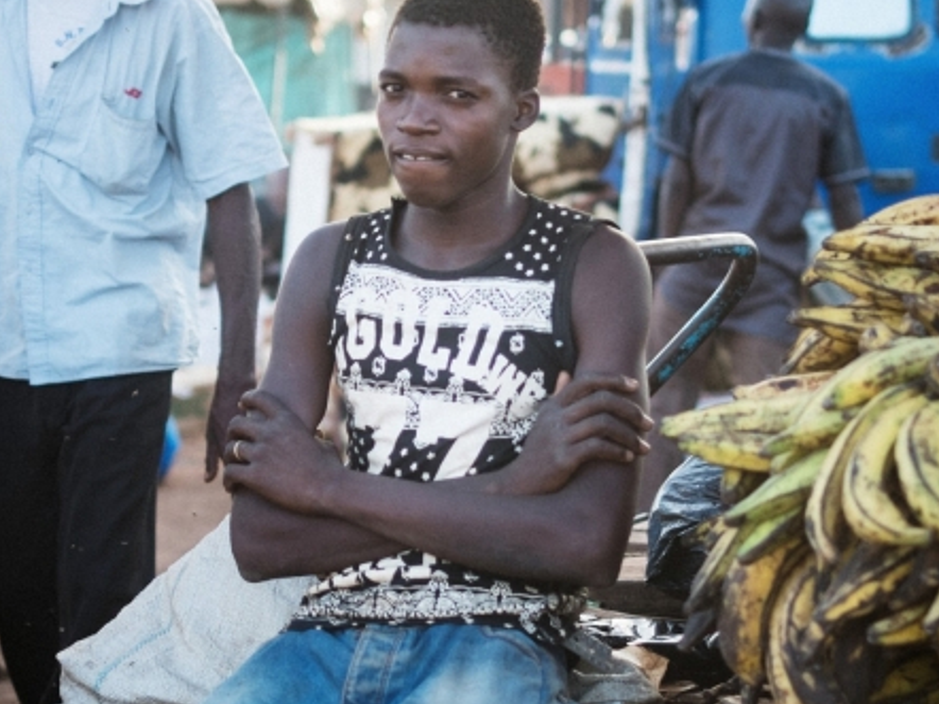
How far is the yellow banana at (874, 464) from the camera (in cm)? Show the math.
Opposite edges: (904, 388), (907, 546)
True size ≈ 20.1 cm
Size in the image = √((907 − 904)² + (546 − 388)²) = 158 px
Focal length ≈ 1690 px
Distance from the camera = focal length × true size / size in the image = 1690 × 20.1 / 158 = 215.0 cm
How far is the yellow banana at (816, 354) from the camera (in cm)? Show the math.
Opposite edges: (790, 356), (858, 353)
True size ≈ 11.4 cm
Size in the image = √((858 − 790)² + (356 − 353)²) = 68 px
Distance from the camera = focal length × true size / size in the image = 1690 × 11.4 / 68 = 283.3 cm
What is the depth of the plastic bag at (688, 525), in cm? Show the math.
Opposite edges: (706, 462), (654, 585)
True size ≈ 24.0 cm
Size in the image = √((706 − 654)² + (585 − 462)²) = 134 px
Distance from the camera = focal length × true size / size in the image = 1690 × 24.0 / 134 = 302.7 cm
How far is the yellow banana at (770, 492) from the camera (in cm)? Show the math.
Opposite edges: (724, 515), (825, 457)
True size ≈ 16.2 cm
Size in the image = √((825 − 724)² + (515 − 457)²) = 116 px
Distance from the camera = focal length × true size / size in the image = 1690 × 16.2 / 116 = 236.0 cm
